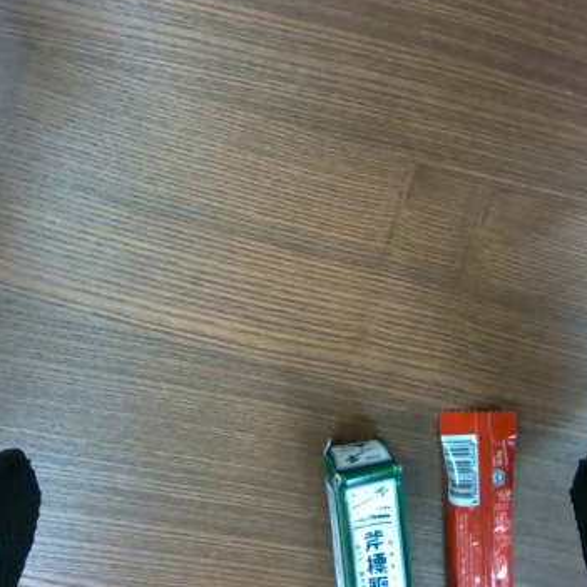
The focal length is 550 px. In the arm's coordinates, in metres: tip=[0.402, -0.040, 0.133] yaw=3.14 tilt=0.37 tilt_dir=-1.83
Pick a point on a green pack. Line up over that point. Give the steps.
Green pack: at (362, 520)
Where the gripper would land: (274, 332)
Gap right in the image ~ 0.035 m
Gap up in the image ~ -0.075 m
Image right, in the arm's axes = (cos(yaw), sin(yaw)) = (cos(3.14), sin(3.14)) = (-1.000, 0.002)
Image up, in the arm's axes = (-sin(yaw), cos(yaw)) = (-0.002, -1.000)
Move = gap right * image right + gap up * image up = 0.035 * (-1.000, 0.002) + (-0.075) * (-0.002, -1.000) = (-0.035, 0.075) m
New position = tip + move = (0.402, -0.040) + (-0.035, 0.075) = (0.367, 0.035) m
Distance to move = sqrt((-0.035)**2 + 0.075**2) = 0.083 m
Lined up already (within 0.02 m)? 0.083 >= 0.02, so no
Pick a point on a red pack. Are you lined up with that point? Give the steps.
Red pack: at (475, 504)
Where the gripper would land: (274, 332)
Gap right in the image ~ 0.091 m
Gap up in the image ~ -0.079 m
Image right, in the arm's axes = (cos(yaw), sin(yaw)) = (cos(3.14), sin(3.14)) = (-1.000, 0.002)
Image up, in the arm's axes = (-sin(yaw), cos(yaw)) = (-0.002, -1.000)
Move = gap right * image right + gap up * image up = 0.091 * (-1.000, 0.002) + (-0.079) * (-0.002, -1.000) = (-0.091, 0.079) m
New position = tip + move = (0.402, -0.040) + (-0.091, 0.079) = (0.311, 0.039) m
Distance to move = sqrt((-0.091)**2 + 0.079**2) = 0.121 m
Lined up (within 0.02 m)? 0.121 >= 0.02, so no
